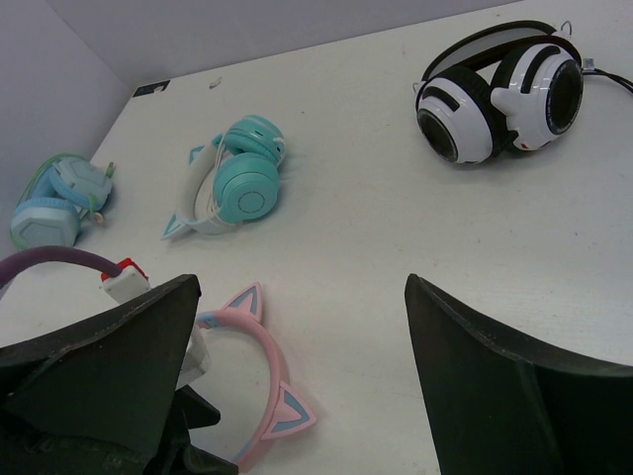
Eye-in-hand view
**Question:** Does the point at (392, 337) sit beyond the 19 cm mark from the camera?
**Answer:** yes

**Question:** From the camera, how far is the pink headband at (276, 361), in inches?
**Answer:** 14.9

